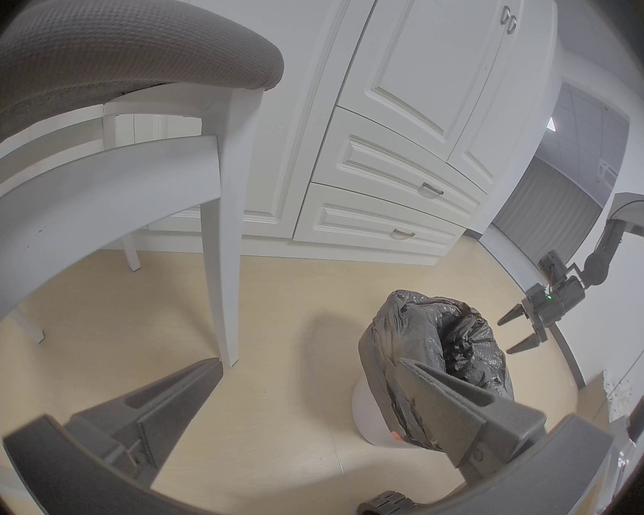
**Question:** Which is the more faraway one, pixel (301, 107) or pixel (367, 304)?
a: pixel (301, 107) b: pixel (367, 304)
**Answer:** b

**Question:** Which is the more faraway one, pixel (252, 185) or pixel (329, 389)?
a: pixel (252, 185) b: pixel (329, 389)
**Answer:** a

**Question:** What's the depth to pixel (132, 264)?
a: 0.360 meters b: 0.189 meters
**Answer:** a

